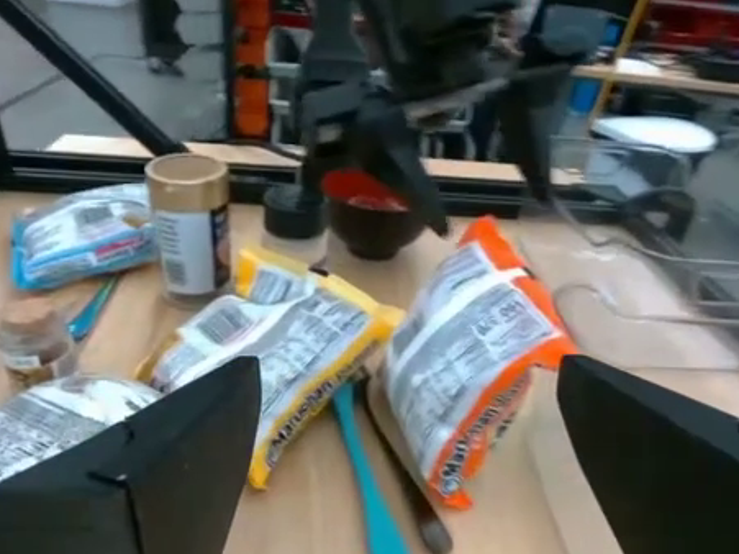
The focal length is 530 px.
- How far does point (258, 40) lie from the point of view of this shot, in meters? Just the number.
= 2.449
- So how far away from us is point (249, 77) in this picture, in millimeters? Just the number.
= 2513
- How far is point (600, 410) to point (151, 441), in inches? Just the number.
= 2.8
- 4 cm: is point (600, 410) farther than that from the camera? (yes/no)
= Yes.
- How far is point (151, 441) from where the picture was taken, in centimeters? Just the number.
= 6.7
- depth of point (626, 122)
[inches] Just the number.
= 82.5
